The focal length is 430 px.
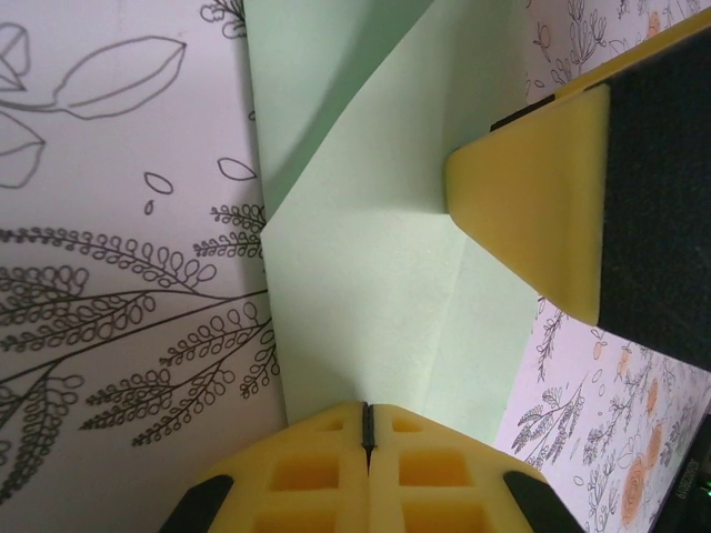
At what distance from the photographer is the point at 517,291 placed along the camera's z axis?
0.450 ft

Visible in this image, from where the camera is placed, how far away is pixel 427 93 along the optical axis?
0.100 metres

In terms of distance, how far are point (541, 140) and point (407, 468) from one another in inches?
2.22

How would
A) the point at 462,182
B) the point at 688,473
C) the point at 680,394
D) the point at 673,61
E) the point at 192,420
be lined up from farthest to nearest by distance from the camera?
1. the point at 688,473
2. the point at 680,394
3. the point at 462,182
4. the point at 192,420
5. the point at 673,61

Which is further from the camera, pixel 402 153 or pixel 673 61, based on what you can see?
pixel 402 153

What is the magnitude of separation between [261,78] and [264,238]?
0.028 metres

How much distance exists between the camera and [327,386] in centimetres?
8.9

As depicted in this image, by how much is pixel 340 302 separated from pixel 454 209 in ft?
0.118

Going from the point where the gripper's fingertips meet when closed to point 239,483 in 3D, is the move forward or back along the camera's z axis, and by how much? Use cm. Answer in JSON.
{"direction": "back", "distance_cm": 3.2}

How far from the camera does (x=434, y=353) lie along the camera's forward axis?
0.366 ft

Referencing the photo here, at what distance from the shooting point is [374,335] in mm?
96

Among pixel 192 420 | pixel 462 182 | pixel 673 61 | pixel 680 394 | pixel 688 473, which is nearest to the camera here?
pixel 673 61

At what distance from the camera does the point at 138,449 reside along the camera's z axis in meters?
0.067

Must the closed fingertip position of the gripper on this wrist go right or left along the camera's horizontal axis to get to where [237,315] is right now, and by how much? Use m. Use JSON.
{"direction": "left", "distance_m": 0.023}

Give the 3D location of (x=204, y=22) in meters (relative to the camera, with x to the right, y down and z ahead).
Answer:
(-0.025, -0.039, 0.068)

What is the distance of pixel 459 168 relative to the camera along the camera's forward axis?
0.310 ft

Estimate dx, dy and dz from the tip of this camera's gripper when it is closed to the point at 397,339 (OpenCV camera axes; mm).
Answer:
(7, -18, 7)

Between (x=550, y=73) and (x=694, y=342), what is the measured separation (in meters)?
0.115

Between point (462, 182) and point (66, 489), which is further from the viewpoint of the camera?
point (462, 182)

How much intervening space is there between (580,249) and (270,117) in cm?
5.6

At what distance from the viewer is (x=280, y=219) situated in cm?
7.9

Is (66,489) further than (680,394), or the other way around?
(680,394)

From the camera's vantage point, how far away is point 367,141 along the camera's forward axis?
0.090 m

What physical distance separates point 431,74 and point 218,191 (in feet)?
0.196

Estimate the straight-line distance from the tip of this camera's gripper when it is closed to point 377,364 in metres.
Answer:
0.013

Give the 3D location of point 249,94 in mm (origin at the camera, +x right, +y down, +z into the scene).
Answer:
(-19, -30, 74)

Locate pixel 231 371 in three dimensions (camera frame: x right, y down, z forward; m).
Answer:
(-0.023, 0.018, 0.076)
